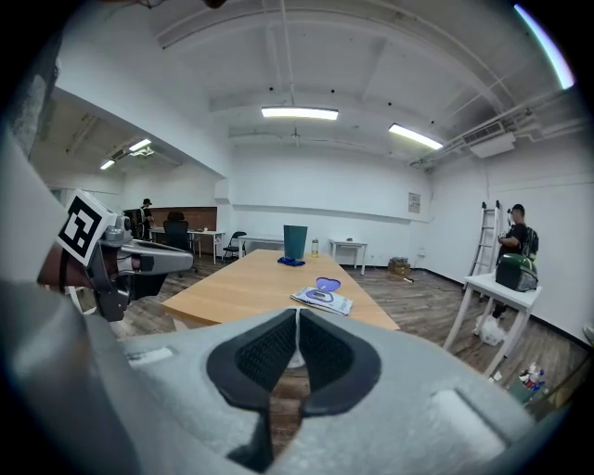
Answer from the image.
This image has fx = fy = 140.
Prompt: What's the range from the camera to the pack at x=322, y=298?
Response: It's roughly 19.2in from the lens.

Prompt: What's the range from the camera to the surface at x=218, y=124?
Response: It's roughly 88.2in from the lens.

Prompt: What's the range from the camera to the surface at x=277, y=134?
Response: It's roughly 108.4in from the lens.

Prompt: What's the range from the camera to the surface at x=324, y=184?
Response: It's roughly 127.1in from the lens.

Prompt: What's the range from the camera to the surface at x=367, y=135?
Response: It's roughly 105.1in from the lens.

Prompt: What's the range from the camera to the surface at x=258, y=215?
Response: It's roughly 133.6in from the lens.

